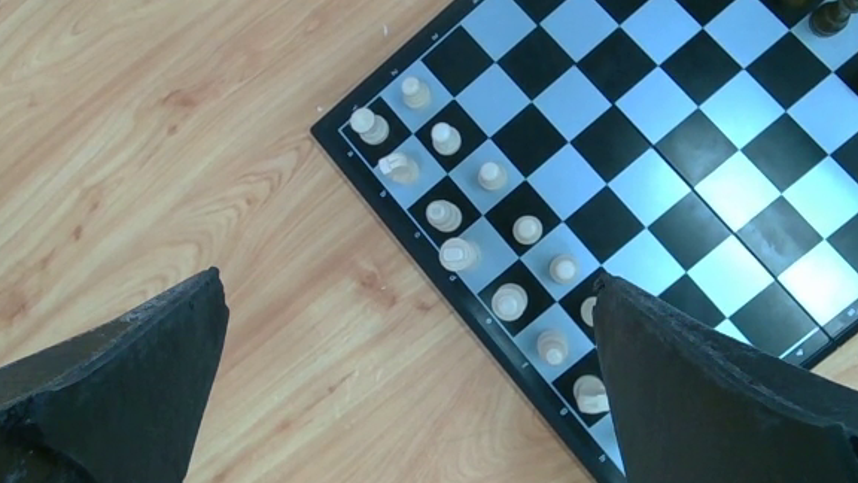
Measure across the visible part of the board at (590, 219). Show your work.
Physical size ~ 24.5 cm
Endpoints: (466, 321), (814, 35)
Size in pixels = sqrt((814 - 466)**2 + (321 - 35)**2) = 450 px
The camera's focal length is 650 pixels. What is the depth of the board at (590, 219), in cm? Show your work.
Distance = focal length * physical size / size in pixels = 650 * 24.5 / 450 = 35.4 cm
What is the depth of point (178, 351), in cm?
11.8
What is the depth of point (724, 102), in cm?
34.9
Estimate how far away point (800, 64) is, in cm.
34.3
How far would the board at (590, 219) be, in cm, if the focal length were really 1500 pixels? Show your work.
Distance = focal length * physical size / size in pixels = 1500 * 24.5 / 450 = 81.7 cm
